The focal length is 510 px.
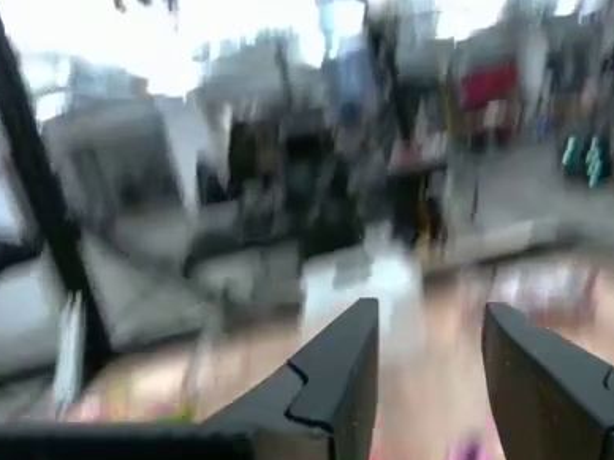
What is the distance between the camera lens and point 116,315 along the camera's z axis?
87.8cm

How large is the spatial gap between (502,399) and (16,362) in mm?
917

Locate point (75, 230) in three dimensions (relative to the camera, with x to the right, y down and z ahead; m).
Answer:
(-0.322, 0.000, 0.781)

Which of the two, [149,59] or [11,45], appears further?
[149,59]

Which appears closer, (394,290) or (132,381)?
(394,290)

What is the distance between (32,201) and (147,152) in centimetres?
297.4

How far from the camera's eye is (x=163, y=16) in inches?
134.66

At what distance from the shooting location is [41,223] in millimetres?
764

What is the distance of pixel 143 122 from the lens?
3.58 m

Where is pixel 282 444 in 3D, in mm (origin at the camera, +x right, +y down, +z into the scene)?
(-2, 17, 41)

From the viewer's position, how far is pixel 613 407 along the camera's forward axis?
58mm

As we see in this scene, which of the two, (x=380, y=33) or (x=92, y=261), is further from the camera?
(x=380, y=33)

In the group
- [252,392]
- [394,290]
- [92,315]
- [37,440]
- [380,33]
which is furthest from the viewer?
[380,33]

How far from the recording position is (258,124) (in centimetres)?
64.9

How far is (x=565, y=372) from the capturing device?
6.8cm

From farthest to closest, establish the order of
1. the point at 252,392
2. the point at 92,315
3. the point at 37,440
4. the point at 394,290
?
the point at 92,315
the point at 394,290
the point at 252,392
the point at 37,440

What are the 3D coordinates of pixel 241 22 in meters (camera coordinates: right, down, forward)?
(-0.408, -1.339, 3.425)

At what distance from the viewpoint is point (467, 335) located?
1.932 feet

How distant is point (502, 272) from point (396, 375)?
1.039 ft

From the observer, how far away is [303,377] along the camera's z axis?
0.07m

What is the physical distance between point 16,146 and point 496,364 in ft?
2.59

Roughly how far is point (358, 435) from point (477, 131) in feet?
13.31

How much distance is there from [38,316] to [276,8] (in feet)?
9.80
